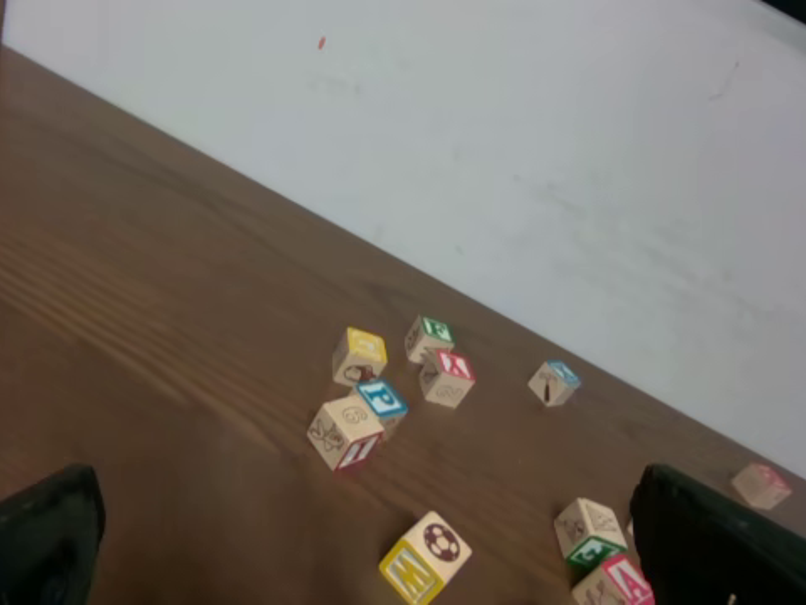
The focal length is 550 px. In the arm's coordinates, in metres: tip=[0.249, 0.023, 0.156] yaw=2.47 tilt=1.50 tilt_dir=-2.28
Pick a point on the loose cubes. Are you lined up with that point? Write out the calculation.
Loose cubes: pixel (376, 404)
Spot straight below the gripper: below the image
Offset right in the image ≈ 0.076 m
Offset up in the image ≈ 0.201 m
Image right, in the arm's axes = (cos(yaw), sin(yaw)) = (cos(2.47), sin(2.47)) = (-0.783, 0.622)
Image up, in the arm's axes = (-sin(yaw), cos(yaw)) = (-0.622, -0.783)
Move = offset right * image right + offset up * image up = 0.076 * (-0.783, 0.622) + 0.201 * (-0.622, -0.783) = (-0.185, -0.110) m
Goal = tip + move = (0.249, 0.023) + (-0.185, -0.110) = (0.064, -0.087) m
Distance to move = sqrt((-0.185)^2 + (-0.110)^2) = 0.215 m
Lined up (within 0.02 m)? 0.215 >= 0.02, so no
